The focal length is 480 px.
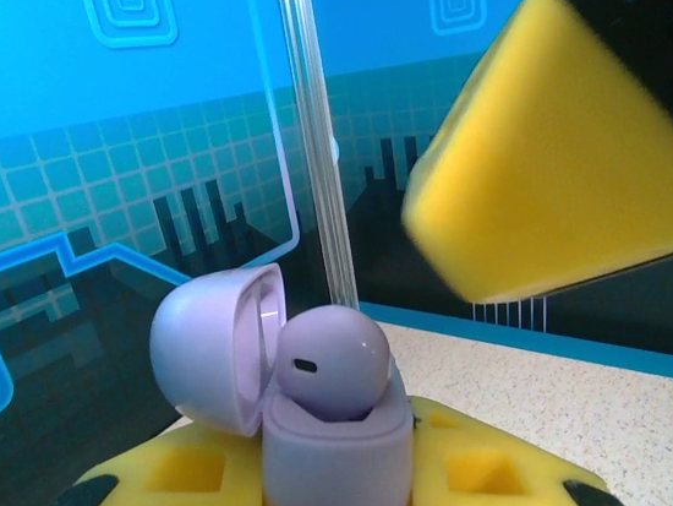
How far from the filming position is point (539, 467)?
0.207ft

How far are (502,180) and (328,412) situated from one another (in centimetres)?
3.8

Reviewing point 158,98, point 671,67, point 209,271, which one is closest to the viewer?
point 671,67

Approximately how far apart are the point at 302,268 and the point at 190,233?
9.67 inches

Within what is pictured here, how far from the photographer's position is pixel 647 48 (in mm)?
81

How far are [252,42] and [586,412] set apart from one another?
26.33 inches

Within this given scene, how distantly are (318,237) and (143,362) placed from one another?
0.38 meters

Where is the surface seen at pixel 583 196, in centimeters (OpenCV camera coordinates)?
(3.5, -0.8, 6.7)

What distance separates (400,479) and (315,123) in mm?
780

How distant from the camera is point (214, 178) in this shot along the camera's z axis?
2.223ft

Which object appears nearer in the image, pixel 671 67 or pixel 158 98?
pixel 671 67

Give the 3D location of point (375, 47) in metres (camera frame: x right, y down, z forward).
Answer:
(0.058, -0.310, 0.715)

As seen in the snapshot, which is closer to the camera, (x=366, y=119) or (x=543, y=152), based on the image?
(x=543, y=152)

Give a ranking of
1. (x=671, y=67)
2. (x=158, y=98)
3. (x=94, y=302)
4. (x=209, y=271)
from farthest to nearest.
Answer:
(x=209, y=271) > (x=158, y=98) > (x=94, y=302) > (x=671, y=67)

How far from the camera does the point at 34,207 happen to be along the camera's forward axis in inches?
19.44

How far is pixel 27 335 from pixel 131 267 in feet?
0.44

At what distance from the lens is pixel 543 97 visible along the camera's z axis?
0.07 metres

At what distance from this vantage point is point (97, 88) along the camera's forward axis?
0.54m

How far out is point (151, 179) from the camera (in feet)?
1.96

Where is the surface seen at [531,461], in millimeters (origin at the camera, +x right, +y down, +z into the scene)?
(26, 28, 64)

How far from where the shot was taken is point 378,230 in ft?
2.75

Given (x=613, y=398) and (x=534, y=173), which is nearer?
(x=534, y=173)

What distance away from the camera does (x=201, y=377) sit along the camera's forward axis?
5.6 cm
